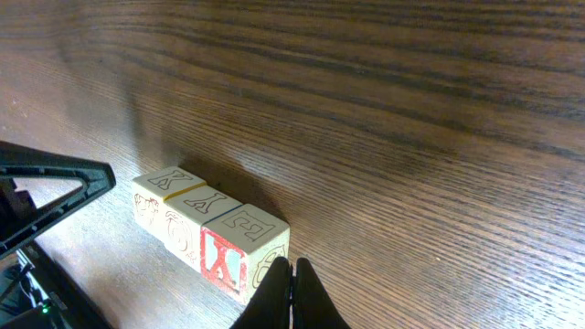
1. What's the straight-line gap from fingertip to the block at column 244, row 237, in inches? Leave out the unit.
1.8
